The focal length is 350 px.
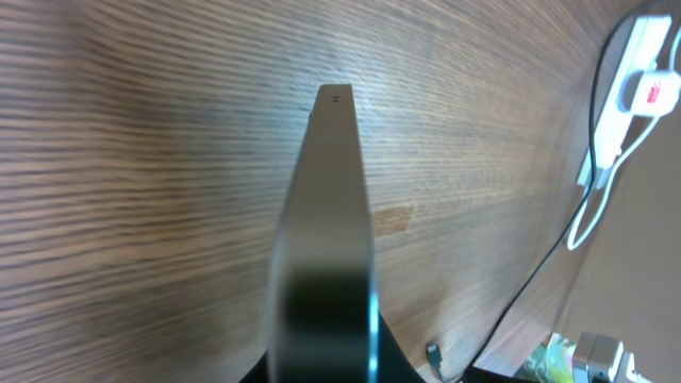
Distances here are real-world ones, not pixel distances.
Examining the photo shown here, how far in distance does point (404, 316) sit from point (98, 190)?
0.203m

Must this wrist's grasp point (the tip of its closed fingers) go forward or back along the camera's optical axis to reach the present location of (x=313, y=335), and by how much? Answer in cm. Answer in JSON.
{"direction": "back", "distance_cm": 4.7}

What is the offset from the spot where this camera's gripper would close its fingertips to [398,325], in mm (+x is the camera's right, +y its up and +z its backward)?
(40, -57, -141)

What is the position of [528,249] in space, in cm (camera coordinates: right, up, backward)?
(21.9, -6.6, -40.1)

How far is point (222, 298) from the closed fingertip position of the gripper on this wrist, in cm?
5.6

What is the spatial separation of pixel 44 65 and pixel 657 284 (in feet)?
3.194

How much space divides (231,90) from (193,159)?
2.4cm

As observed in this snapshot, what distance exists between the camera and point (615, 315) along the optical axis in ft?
2.481

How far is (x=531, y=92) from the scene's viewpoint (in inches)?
10.09

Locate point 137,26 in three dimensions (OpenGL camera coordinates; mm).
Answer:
(-50, 41, -85)

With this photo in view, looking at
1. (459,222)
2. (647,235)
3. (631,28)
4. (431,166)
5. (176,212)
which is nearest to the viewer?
(176,212)

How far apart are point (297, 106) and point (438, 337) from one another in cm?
25.6

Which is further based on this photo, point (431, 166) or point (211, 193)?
point (431, 166)

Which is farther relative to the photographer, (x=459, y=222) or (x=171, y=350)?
(x=459, y=222)

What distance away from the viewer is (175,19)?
8.9 cm

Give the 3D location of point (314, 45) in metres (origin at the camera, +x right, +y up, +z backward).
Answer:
(-0.009, 0.051, -0.120)

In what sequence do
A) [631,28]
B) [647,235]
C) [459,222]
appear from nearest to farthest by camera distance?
[459,222]
[631,28]
[647,235]

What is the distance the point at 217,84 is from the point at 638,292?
3.097ft

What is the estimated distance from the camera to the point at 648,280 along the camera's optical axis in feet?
2.330

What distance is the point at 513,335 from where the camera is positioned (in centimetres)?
52.4

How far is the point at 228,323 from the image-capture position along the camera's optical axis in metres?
0.135

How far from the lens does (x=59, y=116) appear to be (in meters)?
0.080

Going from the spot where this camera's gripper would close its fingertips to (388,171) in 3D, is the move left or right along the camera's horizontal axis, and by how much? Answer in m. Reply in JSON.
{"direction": "right", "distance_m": 0.025}

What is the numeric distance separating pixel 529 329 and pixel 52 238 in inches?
27.22

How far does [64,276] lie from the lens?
0.092 metres

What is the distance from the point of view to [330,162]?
0.066 meters
